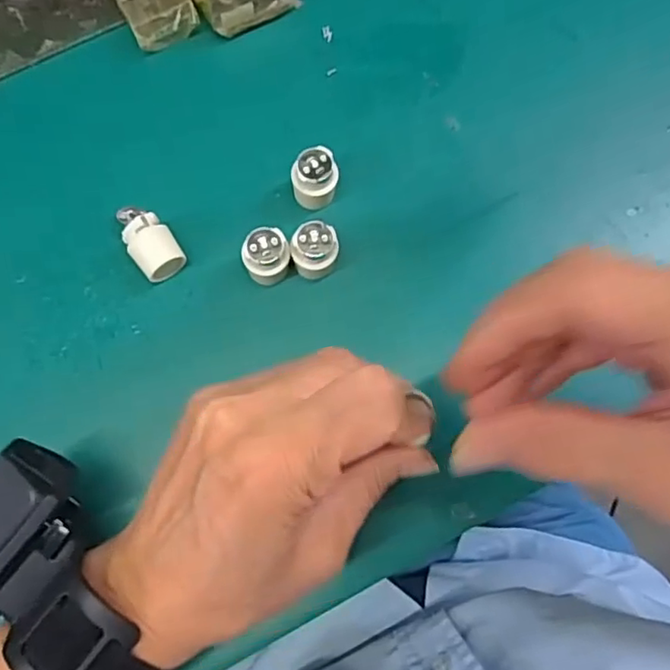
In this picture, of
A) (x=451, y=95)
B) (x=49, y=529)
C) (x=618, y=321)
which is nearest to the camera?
(x=618, y=321)

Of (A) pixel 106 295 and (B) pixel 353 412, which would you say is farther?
(A) pixel 106 295

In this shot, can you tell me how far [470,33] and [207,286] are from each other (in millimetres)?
189

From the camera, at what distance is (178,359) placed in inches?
11.00

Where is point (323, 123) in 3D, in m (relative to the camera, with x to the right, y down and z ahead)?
(-0.006, -0.108, 0.308)

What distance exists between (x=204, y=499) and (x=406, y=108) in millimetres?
224

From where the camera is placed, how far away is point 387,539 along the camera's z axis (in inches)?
10.06

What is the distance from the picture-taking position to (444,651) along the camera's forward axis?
0.293 meters

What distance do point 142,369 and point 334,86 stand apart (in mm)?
174

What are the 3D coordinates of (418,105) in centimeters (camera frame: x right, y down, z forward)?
(4.2, -11.7, 31.2)

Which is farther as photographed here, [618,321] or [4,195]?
[4,195]

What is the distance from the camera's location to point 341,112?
310 millimetres

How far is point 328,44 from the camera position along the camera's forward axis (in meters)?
0.317

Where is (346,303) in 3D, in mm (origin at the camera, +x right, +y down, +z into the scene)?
(5, -15, 295)

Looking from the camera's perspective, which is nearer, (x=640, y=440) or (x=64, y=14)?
(x=640, y=440)

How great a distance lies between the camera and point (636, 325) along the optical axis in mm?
153

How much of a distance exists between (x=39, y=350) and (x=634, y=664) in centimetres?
28.0

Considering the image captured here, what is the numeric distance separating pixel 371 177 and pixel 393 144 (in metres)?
0.021

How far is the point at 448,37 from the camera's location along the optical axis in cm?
32.0

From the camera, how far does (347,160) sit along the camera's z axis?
304 millimetres

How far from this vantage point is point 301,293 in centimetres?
29.2

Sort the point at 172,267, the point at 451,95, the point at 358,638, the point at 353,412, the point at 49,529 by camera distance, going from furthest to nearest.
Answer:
the point at 358,638
the point at 451,95
the point at 172,267
the point at 49,529
the point at 353,412

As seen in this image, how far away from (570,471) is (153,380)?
0.182 meters
